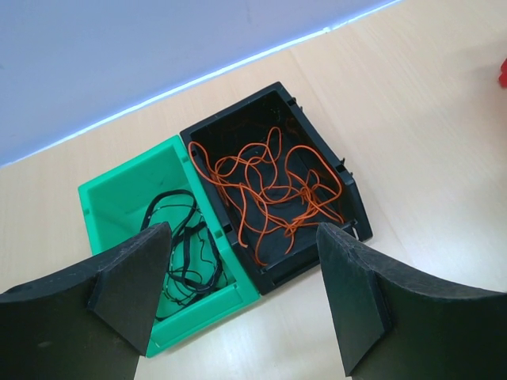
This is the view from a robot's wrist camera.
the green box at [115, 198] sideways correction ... 6 inches to the left.
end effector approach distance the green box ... 5 inches.
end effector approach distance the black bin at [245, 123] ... 8 inches.
